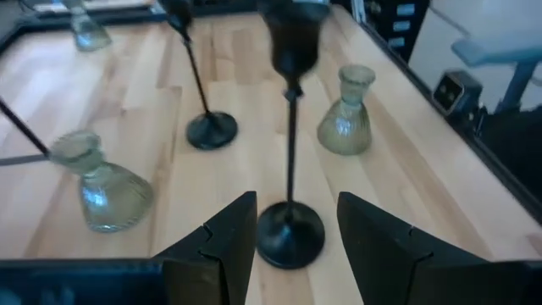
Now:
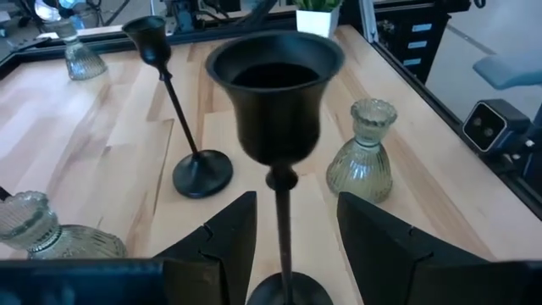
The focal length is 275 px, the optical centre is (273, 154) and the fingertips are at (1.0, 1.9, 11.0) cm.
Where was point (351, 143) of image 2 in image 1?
[337, 105]
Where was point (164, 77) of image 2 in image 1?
[186, 42]
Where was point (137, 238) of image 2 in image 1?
[160, 181]
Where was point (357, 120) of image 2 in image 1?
[343, 81]
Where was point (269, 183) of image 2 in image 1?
[287, 96]
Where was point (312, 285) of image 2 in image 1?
[308, 210]
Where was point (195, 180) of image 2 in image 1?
[206, 134]
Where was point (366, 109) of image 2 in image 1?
[350, 72]
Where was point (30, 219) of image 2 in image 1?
[83, 153]
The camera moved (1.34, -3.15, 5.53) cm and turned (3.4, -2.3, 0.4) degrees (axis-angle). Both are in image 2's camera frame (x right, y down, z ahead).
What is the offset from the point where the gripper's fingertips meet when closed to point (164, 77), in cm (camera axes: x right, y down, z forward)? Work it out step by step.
Match in image 1: (186, 42)
Lens distortion: small
Without the rotation = (186, 42) rotated by (-3.4, 2.3, -0.4) degrees = (199, 62)
Disparity in x = 199 - 164 = 35 px
Pixels from centre = 199 - 273 = -74 px
Depth = (focal length * move right - pixels from centre * move ahead) / disparity = (275 * 1.34 - (-74) * 5.53) / 35 = (368.5 - (-409.22)) / 35 = 777.72 / 35 = 22.2 cm
Right of the camera = (x - centre x) * depth / focal length = (164 - 273) * 22.2 / 275 = -8.8 cm
Down from the camera = (y - centre y) * depth / focal length = (77 - 154) * 22.2 / 275 = -6.2 cm
From the fingertips = (right, down, depth) - fingertips = (-8.8, -6.2, 22.2) - (1.0, 1.9, 11.0) = (-9.8, -8.1, 11.2) cm
Is that point where the fingertips would close? no
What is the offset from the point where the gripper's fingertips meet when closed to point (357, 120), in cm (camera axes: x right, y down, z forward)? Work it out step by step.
Match in image 1: (343, 81)
Lens distortion: small
Without the rotation = (343, 81) rotated by (-3.4, 2.3, -0.4) degrees = (353, 97)
Disparity in y = 97 - 120 = -23 px
Pixels from centre = 97 - 154 = -57 px
Depth = (focal length * move down - pixels from centre * move ahead) / disparity = (275 * (-3.15) - (-57) * 5.53) / (-23) = (-866.25 - (-315.21)) / (-23) = -551.04 / (-23) = 24.0 cm
Right of the camera = (x - centre x) * depth / focal length = (357 - 273) * 24.0 / 275 = 7.3 cm
Down from the camera = (y - centre y) * depth / focal length = (120 - 154) * 24.0 / 275 = -3.0 cm
From the fingertips = (right, down, depth) - fingertips = (7.3, -3.0, 24.0) - (1.0, 1.9, 11.0) = (6.3, -4.9, 13.0) cm
Is that point where the fingertips would close? no
